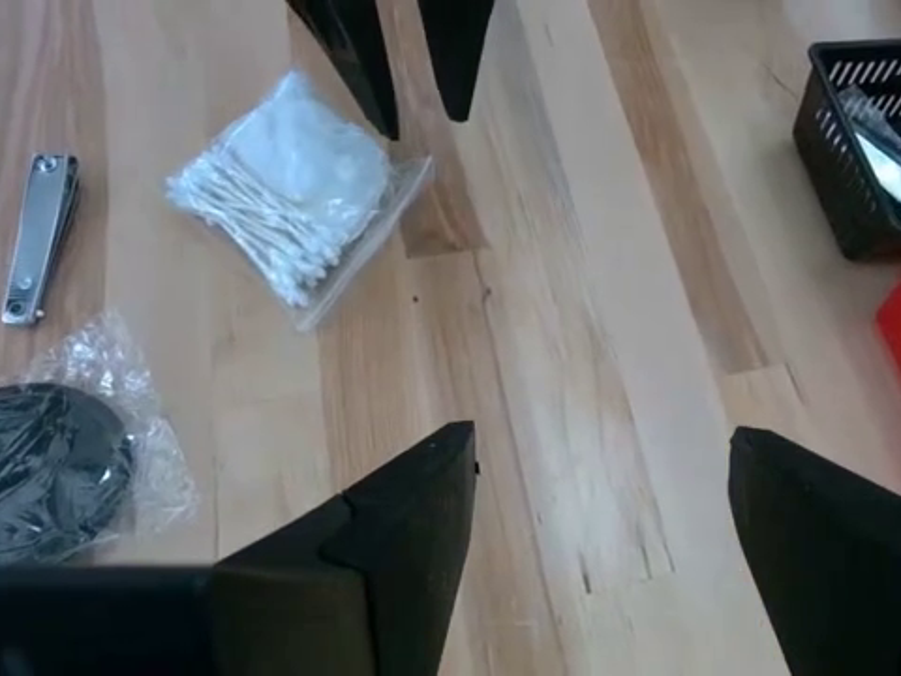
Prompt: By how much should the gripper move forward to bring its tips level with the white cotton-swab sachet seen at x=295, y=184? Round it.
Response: 0.19 meters

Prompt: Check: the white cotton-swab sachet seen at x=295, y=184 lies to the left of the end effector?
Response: Yes

